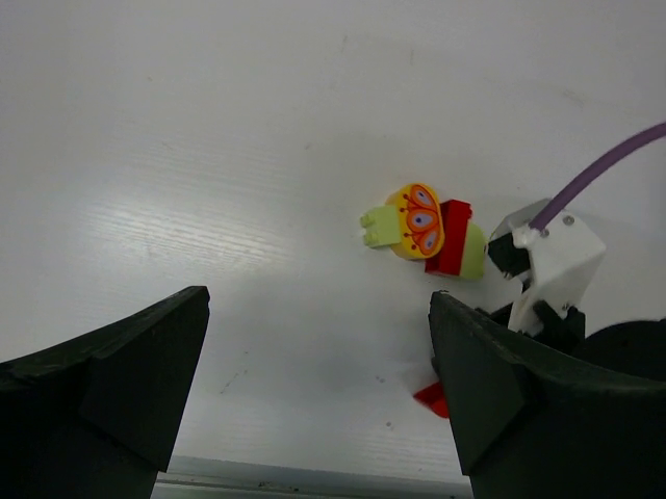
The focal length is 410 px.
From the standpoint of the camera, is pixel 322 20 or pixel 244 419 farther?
pixel 322 20

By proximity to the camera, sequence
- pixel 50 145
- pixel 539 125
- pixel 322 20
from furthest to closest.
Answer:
pixel 539 125 → pixel 322 20 → pixel 50 145

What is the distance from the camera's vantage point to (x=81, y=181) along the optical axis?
321 millimetres

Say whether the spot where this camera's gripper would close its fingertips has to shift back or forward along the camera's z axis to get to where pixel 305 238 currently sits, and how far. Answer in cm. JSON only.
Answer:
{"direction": "forward", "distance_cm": 20.1}

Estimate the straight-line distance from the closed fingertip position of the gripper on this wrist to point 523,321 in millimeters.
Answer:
160

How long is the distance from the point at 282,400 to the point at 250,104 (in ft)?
0.83

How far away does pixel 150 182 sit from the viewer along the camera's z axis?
1.084ft

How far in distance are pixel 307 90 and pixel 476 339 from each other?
0.31 meters

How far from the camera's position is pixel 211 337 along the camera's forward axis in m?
0.33

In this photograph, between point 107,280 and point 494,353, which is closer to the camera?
point 494,353

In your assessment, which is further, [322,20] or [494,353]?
[322,20]

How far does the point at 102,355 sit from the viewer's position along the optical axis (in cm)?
8.4

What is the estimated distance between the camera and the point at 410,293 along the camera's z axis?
1.198 ft

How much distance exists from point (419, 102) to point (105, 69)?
0.886 ft

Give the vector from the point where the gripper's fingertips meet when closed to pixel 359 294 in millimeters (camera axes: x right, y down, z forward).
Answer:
(29, 19, 207)

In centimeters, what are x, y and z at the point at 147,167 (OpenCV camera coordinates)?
(-15.1, -6.9, 33.0)

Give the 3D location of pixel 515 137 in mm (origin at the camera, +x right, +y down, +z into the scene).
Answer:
(177, -112, 393)

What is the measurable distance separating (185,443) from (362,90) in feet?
1.10

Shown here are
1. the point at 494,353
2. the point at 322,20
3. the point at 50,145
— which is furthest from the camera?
the point at 322,20

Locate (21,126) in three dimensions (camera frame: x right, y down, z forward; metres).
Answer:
(-0.243, -0.099, 0.315)

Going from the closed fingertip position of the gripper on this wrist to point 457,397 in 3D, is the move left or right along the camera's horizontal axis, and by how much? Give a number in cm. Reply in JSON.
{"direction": "right", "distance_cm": 4.1}

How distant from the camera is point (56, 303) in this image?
0.31 metres

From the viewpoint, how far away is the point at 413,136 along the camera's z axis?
37.4 cm

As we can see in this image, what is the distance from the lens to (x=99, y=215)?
0.32m

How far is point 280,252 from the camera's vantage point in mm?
346

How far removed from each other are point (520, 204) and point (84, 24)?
411 mm

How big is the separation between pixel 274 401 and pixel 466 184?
25.9cm
